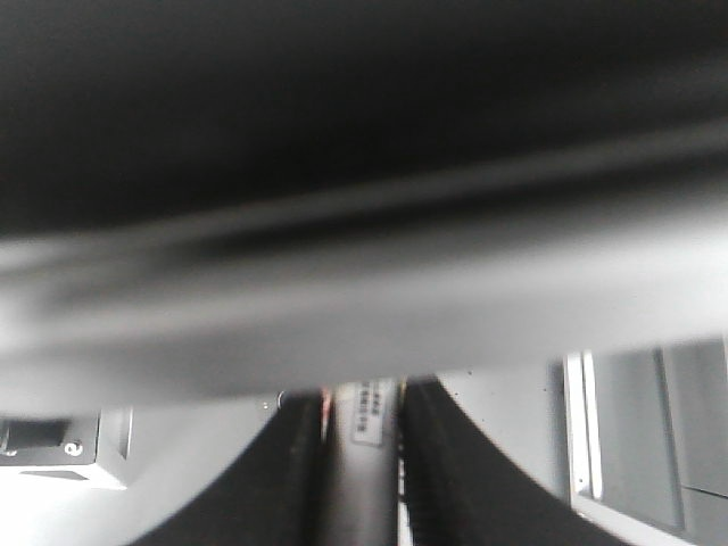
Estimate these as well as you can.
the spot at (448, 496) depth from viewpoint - 7 cm
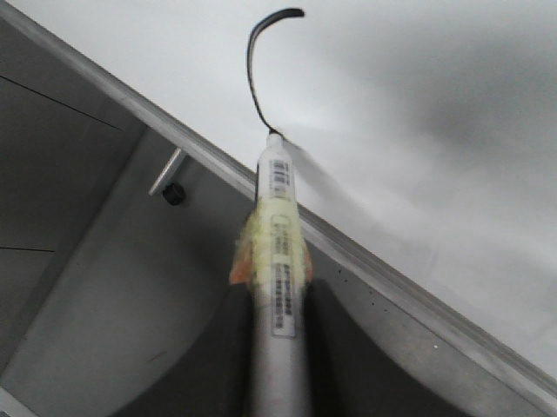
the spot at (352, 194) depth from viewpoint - 17 cm
